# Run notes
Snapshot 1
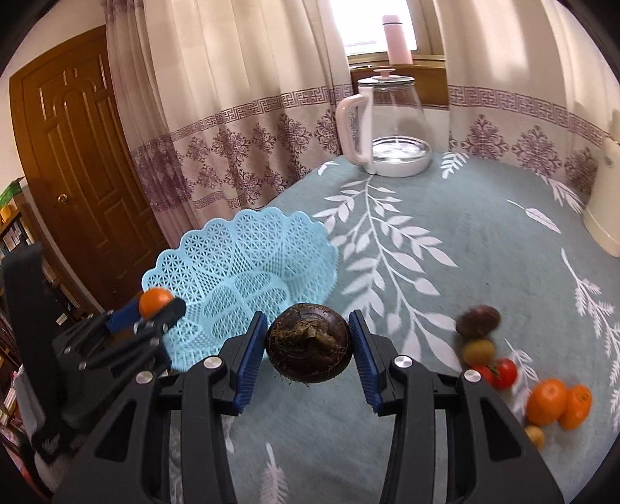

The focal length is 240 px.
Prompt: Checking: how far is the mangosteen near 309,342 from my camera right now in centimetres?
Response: About 9.9 centimeters

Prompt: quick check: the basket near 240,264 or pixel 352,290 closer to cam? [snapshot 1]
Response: Pixel 352,290

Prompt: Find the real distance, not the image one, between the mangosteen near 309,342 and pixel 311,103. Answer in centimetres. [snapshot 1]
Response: About 67.0 centimeters

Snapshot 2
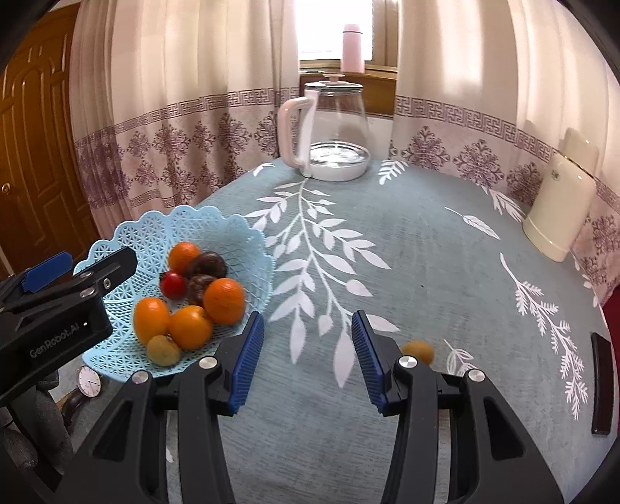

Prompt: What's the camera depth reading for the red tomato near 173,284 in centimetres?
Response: About 20.9 centimeters

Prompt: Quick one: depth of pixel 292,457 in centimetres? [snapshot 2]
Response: About 12.2 centimeters

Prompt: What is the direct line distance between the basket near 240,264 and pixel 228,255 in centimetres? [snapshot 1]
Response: About 2.0 centimeters

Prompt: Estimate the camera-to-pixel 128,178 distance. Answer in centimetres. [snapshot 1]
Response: About 127.7 centimeters

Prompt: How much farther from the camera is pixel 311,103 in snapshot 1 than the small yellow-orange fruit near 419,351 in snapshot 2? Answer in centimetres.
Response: 41.1 centimeters

